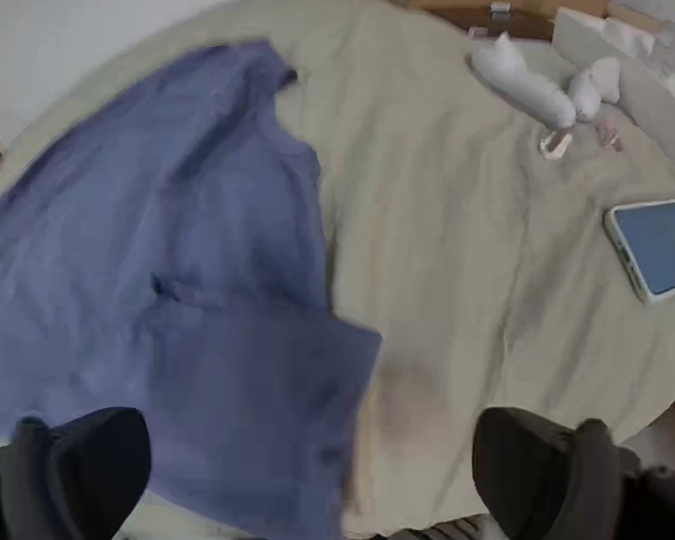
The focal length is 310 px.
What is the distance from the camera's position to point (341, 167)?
216mm

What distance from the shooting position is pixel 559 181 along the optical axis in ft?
0.612

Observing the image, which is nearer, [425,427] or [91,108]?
[425,427]

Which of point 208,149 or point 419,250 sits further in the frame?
point 208,149

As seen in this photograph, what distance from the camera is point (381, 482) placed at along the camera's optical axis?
0.124 metres

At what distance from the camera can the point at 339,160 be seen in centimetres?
22.0

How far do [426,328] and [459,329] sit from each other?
0.018 m

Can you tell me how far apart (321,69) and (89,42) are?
1.031 m

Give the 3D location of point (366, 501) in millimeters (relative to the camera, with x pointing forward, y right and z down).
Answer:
(122, 17, 113)

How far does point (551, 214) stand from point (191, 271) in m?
0.248

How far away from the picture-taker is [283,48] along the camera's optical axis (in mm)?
343

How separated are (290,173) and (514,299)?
173 mm

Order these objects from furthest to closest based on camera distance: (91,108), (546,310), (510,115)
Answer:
(91,108)
(510,115)
(546,310)

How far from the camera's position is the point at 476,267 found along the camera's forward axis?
0.168 m

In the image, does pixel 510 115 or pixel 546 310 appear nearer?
pixel 546 310

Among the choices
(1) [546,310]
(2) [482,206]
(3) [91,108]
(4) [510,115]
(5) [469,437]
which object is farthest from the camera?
(3) [91,108]

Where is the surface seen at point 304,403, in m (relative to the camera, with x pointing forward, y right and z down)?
(0.166, -0.018, 0.078)

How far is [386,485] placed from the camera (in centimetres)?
12.4

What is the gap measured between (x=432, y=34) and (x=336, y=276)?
0.377 meters

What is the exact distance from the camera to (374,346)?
154 millimetres

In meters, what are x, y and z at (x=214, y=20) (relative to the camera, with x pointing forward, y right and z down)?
(0.542, -0.285, -0.618)

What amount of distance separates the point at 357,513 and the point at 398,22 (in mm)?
543

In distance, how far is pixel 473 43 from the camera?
0.989ft
